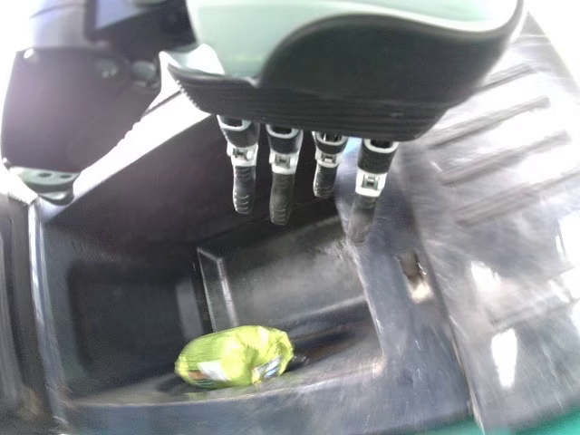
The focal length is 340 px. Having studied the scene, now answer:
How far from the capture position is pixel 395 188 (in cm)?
16.8

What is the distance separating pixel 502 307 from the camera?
11.8 centimetres

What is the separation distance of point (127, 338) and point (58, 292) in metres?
0.103

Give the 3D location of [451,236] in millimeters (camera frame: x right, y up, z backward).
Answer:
(55, -10, -130)

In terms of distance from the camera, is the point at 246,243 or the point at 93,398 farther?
the point at 246,243

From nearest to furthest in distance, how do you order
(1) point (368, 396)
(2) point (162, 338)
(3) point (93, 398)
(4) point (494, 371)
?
(4) point (494, 371) < (1) point (368, 396) < (3) point (93, 398) < (2) point (162, 338)

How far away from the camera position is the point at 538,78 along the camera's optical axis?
124 mm

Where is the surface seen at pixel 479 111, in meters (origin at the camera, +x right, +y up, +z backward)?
(0.071, 0.044, -0.132)

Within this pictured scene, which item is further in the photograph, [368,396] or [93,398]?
[93,398]

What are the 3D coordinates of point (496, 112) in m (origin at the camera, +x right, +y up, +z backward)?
(0.077, 0.043, -0.129)

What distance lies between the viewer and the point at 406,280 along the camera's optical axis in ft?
0.524

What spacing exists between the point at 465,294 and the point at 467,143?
6.2cm

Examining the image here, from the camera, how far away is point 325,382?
16.5 centimetres

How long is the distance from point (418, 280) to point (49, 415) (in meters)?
0.346

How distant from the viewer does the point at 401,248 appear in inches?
6.42

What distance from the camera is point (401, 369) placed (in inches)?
6.04

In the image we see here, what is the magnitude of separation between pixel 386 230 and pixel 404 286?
29 millimetres

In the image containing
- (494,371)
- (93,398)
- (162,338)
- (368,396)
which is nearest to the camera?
(494,371)

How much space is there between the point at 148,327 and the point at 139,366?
0.057 m

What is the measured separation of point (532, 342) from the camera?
111mm

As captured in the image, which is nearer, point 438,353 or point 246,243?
point 438,353

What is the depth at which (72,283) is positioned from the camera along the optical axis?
1.013 ft
